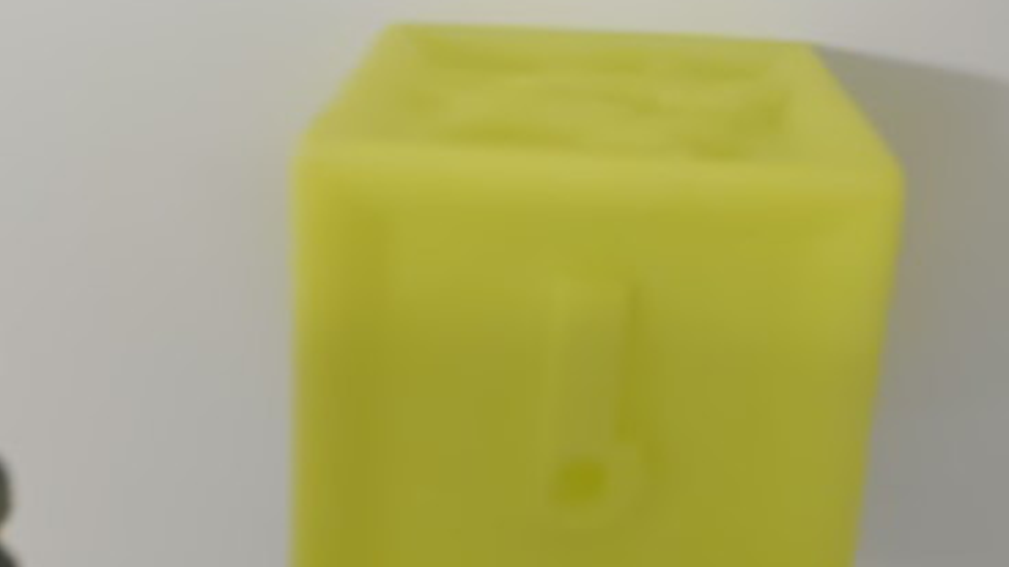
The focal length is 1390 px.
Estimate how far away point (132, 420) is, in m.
0.184
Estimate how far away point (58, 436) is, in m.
0.185
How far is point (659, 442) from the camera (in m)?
0.130
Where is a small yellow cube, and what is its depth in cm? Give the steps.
Position in the image: (593, 258)
Opposite edges: (298, 339), (872, 375)
Span in the image = sqrt((872 - 298)**2 + (375 - 339)**2) = 575 px
Real span ~ 5.3 cm
Depth = focal length * real span / span in the image = 1390 * 5.3 / 575 = 12.8 cm
